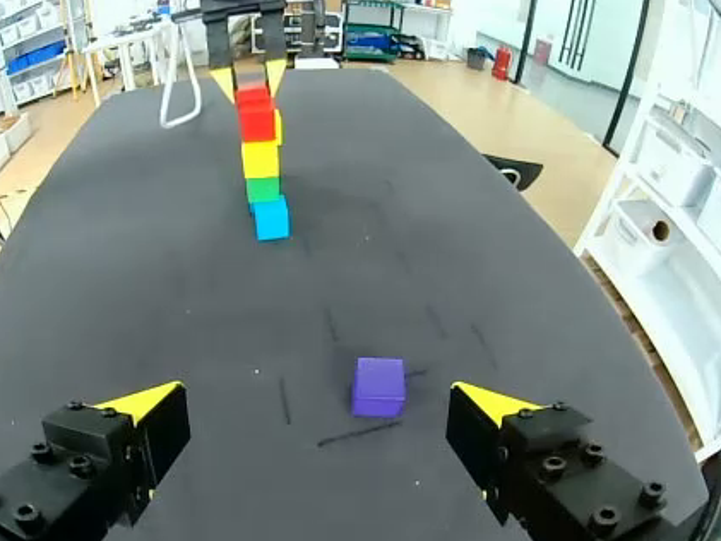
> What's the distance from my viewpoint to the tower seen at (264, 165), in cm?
Roughly 30.8 centimeters from the viewpoint.
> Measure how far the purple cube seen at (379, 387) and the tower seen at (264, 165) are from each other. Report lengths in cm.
The distance is about 20.9 centimeters.
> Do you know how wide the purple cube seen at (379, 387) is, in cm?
Probably around 3.3 centimeters.
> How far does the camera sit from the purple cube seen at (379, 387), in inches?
About 8.2 inches.
